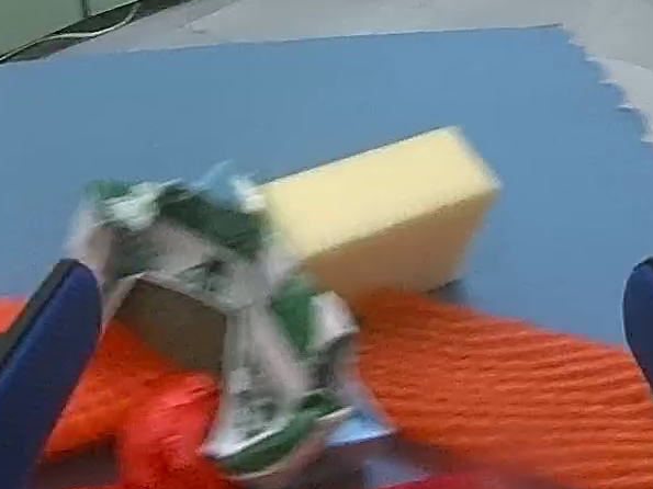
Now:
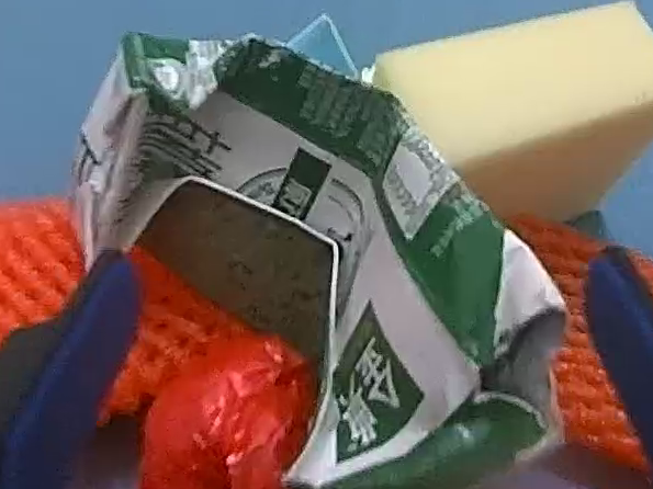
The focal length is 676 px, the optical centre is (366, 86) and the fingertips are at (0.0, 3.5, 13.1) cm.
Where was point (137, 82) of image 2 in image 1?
[103, 216]
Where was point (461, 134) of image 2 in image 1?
[320, 234]
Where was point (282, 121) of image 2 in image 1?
[197, 235]
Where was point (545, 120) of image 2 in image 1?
[377, 221]
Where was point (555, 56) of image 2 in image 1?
[387, 175]
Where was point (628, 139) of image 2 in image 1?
[449, 229]
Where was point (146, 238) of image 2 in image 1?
[119, 315]
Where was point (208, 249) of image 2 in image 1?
[160, 320]
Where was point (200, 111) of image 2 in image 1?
[146, 231]
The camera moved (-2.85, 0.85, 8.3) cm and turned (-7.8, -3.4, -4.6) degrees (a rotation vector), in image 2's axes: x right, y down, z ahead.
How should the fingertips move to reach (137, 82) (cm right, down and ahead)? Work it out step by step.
Match in image 1: (103, 216)
Lens distortion: too large to triangulate
Estimated depth: about 14.5 cm
Right of the camera: about -5.1 cm
Down from the camera: about -0.1 cm
Offset = (right, down, depth) - fingertips = (-5.1, -0.1, 14.5) - (0.0, 3.5, 13.1) = (-5.1, -3.6, 1.4) cm
Would closing now pinch that exact spot? no
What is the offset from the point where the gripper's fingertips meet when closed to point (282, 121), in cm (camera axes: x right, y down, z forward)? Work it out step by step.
Match in image 1: (197, 235)
Lens distortion: too large to triangulate
Estimated depth: about 14.5 cm
Right of the camera = (x - centre x) * depth / focal length = (282 - 366) * 14.5 / 676 = -1.8 cm
Down from the camera = (y - centre y) * depth / focal length = (121 - 86) * 14.5 / 676 = 0.8 cm
Offset = (right, down, depth) - fingertips = (-1.8, 0.8, 14.5) - (0.0, 3.5, 13.1) = (-1.8, -2.7, 1.4) cm
Would closing now pinch that exact spot? no
